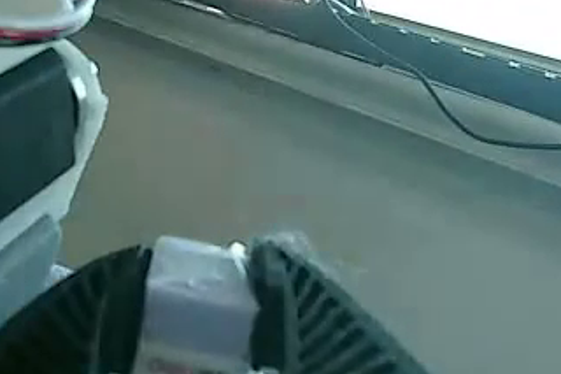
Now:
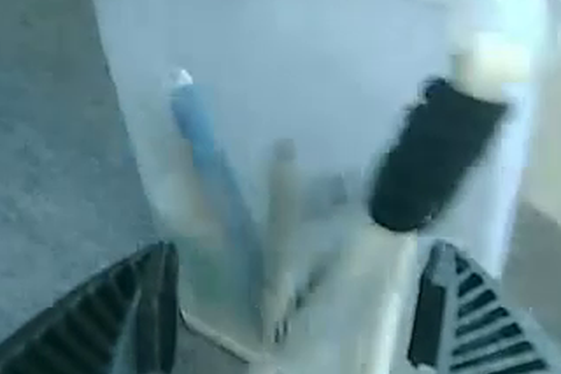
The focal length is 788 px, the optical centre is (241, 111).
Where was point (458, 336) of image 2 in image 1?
on the gripper
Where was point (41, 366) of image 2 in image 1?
on the gripper
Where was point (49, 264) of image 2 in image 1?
out of view
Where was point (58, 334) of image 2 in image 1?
on the gripper
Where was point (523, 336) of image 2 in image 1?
on the gripper
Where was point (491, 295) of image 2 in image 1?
on the gripper
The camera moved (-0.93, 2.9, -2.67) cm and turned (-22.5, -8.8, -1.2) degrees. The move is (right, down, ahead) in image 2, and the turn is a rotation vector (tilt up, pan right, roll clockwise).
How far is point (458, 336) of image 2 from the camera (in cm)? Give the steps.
In image 1: it moves with the camera, so can't triangulate
Depth by eye ≈ 10.4 cm
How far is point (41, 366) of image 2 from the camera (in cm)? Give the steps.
In image 1: it moves with the camera, so can't triangulate
Depth by eye ≈ 9.5 cm
